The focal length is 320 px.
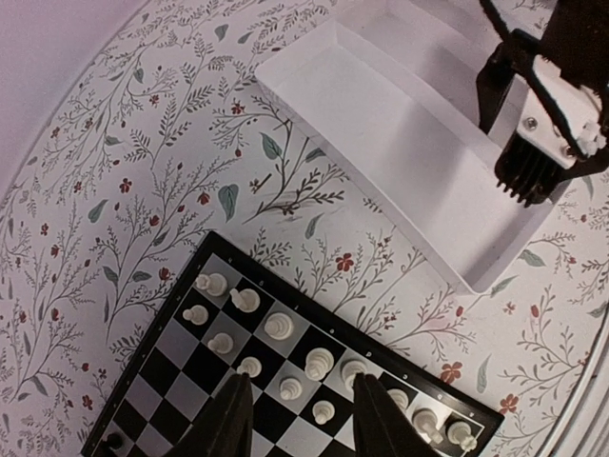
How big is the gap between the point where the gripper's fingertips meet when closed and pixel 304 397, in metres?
0.140

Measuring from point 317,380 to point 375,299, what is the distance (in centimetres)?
7.5

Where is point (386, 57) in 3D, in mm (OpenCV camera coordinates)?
(82, -160, 277)

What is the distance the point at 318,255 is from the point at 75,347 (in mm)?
275

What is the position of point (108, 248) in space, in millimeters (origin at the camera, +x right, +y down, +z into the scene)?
(-198, 24, 291)

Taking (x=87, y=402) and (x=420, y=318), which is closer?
(x=420, y=318)

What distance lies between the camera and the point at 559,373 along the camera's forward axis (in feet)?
0.637

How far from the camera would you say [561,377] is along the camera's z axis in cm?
19.3

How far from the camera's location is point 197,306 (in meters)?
0.238

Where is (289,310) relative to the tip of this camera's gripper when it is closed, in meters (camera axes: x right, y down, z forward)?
(-0.009, 0.011, 0.138)

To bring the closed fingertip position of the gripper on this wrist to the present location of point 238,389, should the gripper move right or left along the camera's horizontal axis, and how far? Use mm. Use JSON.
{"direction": "left", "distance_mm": 18}

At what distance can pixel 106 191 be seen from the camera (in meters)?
0.309

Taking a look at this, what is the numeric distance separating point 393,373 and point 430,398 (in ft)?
0.115

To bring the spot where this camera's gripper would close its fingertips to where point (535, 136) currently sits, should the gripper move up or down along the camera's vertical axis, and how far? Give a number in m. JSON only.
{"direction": "up", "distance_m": 0.096}

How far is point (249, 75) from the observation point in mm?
314

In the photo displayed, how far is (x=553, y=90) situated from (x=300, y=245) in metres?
0.213

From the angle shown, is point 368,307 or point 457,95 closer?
point 368,307

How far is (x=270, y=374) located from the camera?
221 mm

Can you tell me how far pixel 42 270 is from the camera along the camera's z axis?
0.302 m

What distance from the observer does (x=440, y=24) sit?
294 mm

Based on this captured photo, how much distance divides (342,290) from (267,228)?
0.080 metres

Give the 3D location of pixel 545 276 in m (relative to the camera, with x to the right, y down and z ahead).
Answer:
(0.205, 0.044, 0.218)

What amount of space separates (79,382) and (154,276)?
15.7 centimetres

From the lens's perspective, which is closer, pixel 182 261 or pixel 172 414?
pixel 172 414

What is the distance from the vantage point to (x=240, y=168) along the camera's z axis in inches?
11.29
